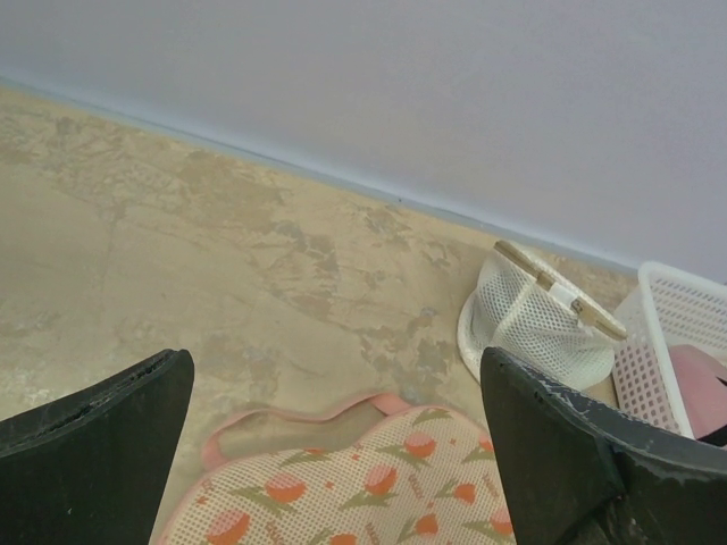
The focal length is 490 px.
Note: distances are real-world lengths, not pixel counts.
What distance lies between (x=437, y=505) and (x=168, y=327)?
0.274 m

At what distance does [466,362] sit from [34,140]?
0.483 m

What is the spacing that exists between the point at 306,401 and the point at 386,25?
0.348 meters

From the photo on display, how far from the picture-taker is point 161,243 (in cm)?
45.9

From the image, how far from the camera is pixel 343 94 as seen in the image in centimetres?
50.7

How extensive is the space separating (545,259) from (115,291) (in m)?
0.542

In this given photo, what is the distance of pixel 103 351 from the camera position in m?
0.393

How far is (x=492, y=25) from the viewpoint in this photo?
44.2 centimetres

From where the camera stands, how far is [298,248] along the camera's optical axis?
1.706ft

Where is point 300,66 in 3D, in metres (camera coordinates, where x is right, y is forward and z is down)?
(-0.062, 0.480, -0.202)

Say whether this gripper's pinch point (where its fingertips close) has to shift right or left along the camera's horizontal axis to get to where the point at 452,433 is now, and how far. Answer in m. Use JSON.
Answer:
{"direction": "right", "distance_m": 0.086}

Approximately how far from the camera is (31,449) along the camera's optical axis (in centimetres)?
7.4

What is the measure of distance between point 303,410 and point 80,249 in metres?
0.244

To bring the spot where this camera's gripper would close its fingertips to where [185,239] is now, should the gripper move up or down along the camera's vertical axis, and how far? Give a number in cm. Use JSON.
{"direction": "up", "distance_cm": 5.8}

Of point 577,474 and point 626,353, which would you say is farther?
point 626,353

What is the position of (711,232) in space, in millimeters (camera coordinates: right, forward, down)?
(499, 701, -58)

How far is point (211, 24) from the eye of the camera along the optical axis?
0.444 m

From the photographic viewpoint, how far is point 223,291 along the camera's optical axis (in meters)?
0.461

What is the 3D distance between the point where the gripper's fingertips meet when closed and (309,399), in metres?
0.313

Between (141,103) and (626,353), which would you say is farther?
(626,353)

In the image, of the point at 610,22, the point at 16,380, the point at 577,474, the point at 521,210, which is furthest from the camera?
the point at 521,210

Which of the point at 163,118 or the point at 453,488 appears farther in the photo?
the point at 163,118

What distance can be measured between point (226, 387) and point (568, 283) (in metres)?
0.324

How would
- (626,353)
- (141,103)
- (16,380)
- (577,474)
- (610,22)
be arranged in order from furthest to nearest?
(626,353) → (141,103) → (610,22) → (16,380) → (577,474)

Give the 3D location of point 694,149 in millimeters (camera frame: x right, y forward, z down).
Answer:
(383, 567, -143)

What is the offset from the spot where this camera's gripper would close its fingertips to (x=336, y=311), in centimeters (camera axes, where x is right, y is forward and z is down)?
(-1.9, 35.3, 1.5)

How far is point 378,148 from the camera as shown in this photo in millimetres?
569
